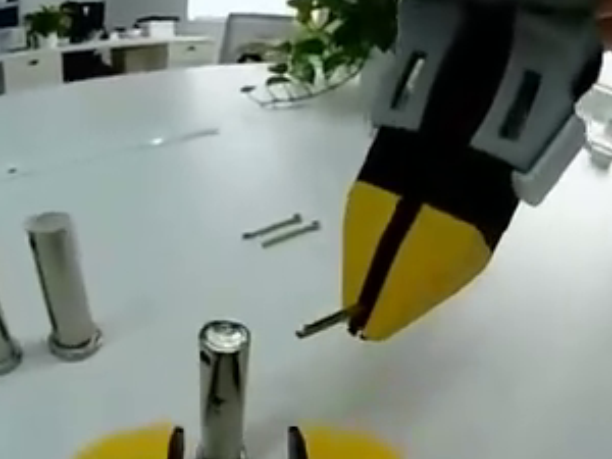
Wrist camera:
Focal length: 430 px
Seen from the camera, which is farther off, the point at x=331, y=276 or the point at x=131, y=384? The point at x=331, y=276
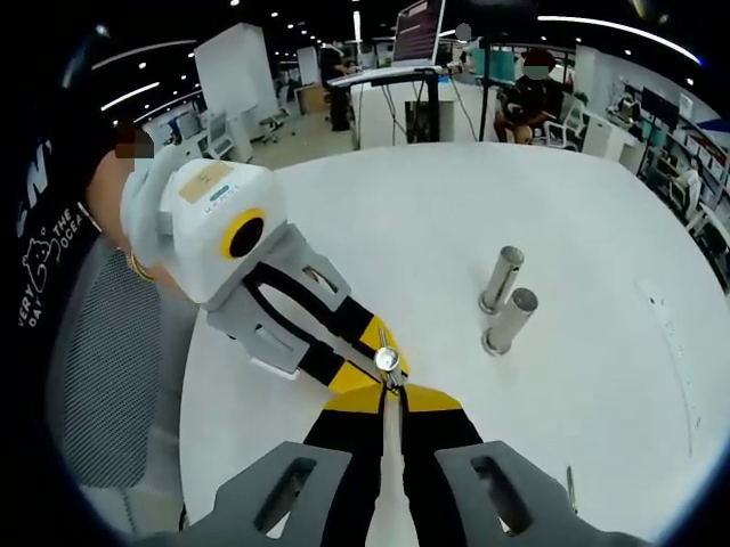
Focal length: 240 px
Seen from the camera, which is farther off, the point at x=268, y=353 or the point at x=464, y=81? The point at x=464, y=81
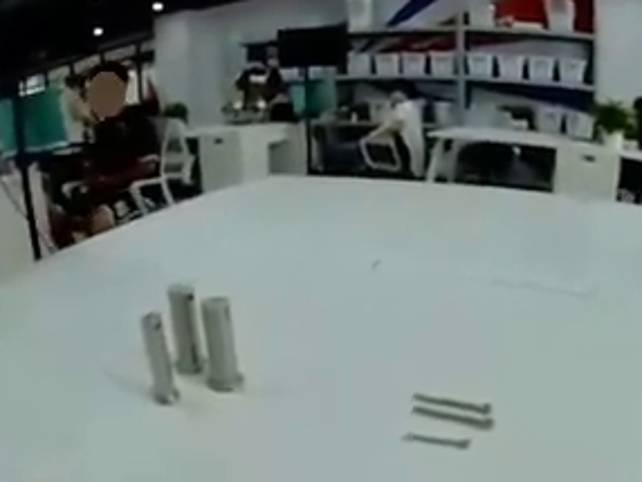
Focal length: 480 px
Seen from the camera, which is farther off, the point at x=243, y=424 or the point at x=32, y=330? The point at x=32, y=330
